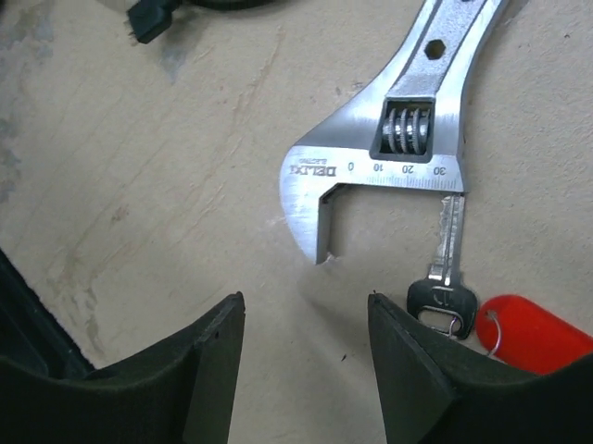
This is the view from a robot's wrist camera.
**Taking error as where the robot ended minus where it should be, in image x increasing rightward: if it should be at the steel wrench at 379,156 but ended at the red tag at 536,335, is the error positive or negative?
A) positive
B) negative**
A

**Copying the photo's arrangement of the red tag at 536,335 and the steel wrench at 379,156 onto a shelf, which side would the red tag at 536,335 occupy, right or left?
A) left
B) right**
B

